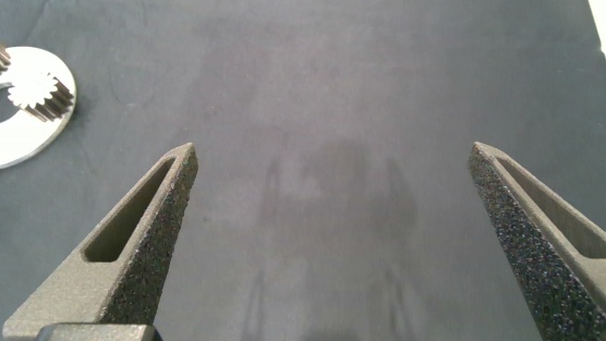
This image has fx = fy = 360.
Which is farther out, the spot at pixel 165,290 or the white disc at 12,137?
white disc at 12,137

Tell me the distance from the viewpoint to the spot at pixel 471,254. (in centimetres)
28.8

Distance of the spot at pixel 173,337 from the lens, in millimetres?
268

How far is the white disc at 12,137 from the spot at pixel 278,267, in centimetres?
27.8

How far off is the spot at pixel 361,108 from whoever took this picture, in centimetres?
34.2

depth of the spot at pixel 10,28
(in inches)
15.3

